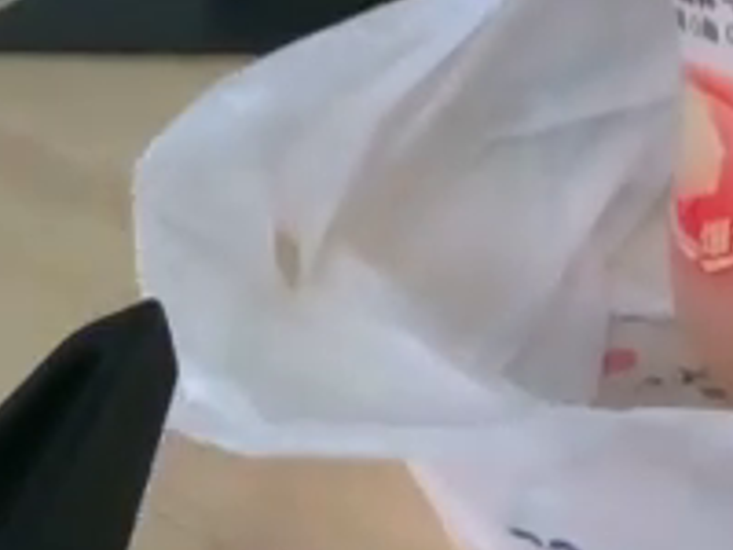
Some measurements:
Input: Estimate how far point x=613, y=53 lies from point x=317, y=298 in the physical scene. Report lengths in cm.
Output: roughly 12.4 cm
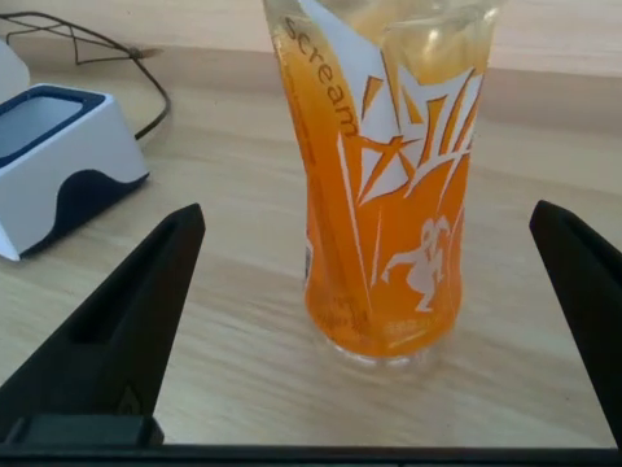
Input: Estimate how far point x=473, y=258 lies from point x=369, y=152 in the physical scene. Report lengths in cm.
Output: roughly 15.4 cm
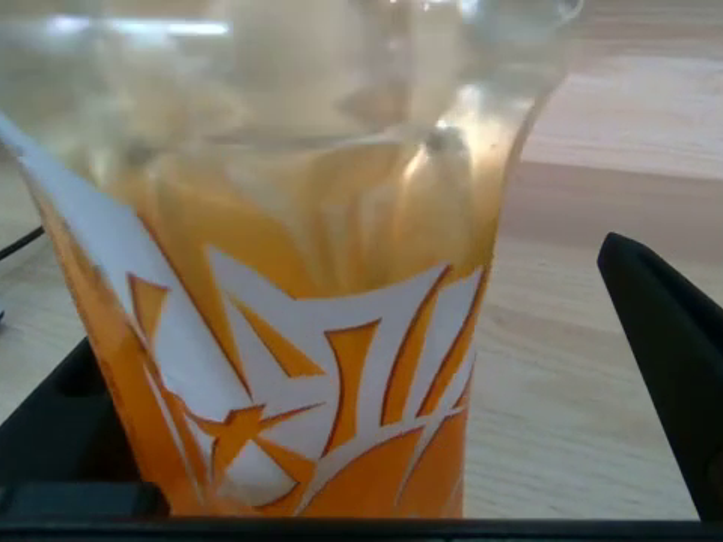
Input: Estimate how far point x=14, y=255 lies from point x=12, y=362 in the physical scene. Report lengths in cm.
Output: roughly 12.1 cm
